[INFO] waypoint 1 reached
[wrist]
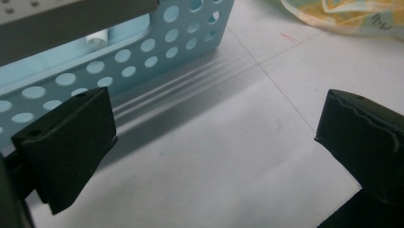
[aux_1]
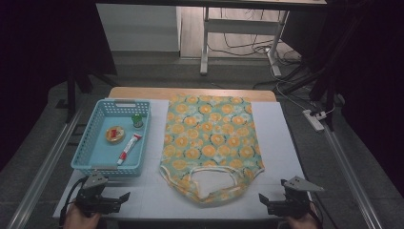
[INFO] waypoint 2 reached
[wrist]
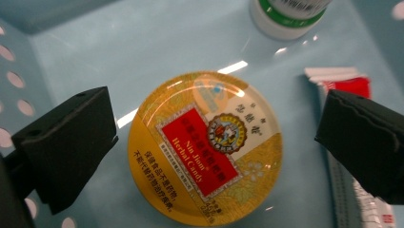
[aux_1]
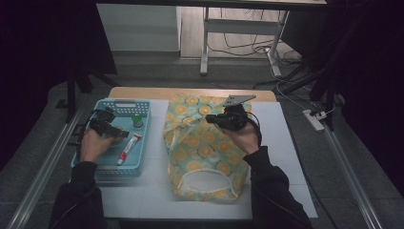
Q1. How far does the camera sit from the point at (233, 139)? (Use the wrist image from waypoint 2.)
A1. 0.092m.

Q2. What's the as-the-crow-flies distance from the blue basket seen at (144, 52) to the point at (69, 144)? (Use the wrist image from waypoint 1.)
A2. 0.073m.

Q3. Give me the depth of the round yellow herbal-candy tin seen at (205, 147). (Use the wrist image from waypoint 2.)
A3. 0.092m.

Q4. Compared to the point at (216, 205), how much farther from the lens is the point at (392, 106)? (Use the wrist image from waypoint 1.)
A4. 0.037m.

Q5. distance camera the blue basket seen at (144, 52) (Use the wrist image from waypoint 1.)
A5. 0.118m.

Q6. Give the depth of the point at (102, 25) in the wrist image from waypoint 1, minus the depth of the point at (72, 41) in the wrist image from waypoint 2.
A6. -0.048m.

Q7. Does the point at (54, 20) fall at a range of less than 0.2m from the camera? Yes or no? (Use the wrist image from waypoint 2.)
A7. Yes.

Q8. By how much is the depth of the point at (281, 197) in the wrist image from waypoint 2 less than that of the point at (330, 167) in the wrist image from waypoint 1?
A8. 0.020m.

